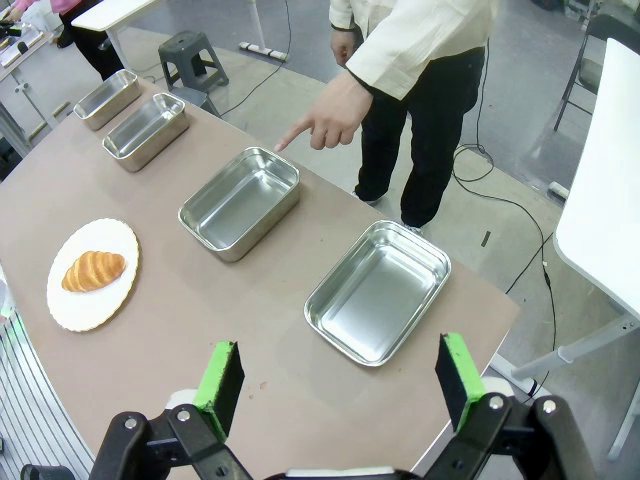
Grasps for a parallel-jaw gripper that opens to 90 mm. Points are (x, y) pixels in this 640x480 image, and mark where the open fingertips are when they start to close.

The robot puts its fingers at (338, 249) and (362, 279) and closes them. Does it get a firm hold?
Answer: Yes

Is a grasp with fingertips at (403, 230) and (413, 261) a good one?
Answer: No

